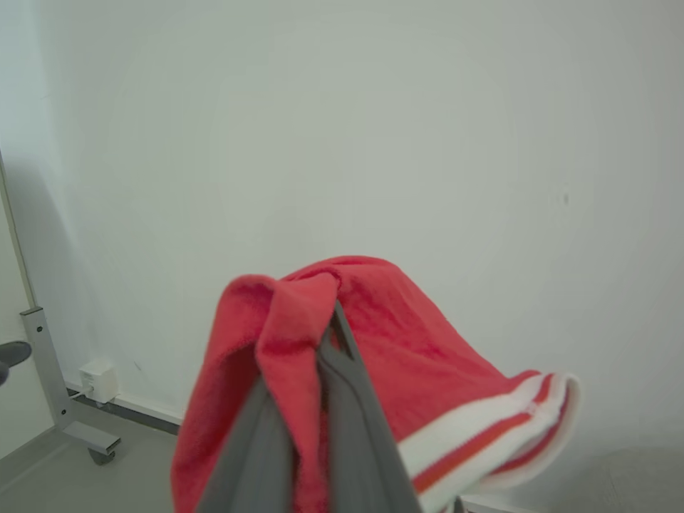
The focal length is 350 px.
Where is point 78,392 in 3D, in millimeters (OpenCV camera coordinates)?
(-715, 372, 871)

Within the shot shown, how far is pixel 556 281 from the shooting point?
47.8 centimetres

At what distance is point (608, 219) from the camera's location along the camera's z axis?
17.38 inches

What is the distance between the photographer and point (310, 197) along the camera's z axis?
0.554 meters

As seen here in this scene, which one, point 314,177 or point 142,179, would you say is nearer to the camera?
point 314,177

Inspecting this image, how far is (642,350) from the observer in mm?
466

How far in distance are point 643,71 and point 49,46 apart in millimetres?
999

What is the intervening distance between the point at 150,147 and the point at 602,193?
0.719 m

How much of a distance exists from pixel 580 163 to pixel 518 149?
0.073 metres

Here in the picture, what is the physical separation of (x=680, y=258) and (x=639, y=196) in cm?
9.3

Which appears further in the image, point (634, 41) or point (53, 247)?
point (53, 247)

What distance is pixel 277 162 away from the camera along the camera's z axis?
557 mm

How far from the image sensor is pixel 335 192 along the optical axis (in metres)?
0.540

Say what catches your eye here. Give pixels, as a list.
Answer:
- fabric [392,320]

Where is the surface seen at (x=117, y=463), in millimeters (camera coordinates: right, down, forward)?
(-498, 462, 717)

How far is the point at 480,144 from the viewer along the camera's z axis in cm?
46.4

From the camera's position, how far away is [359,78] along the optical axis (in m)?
0.487

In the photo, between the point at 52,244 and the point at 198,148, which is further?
the point at 52,244
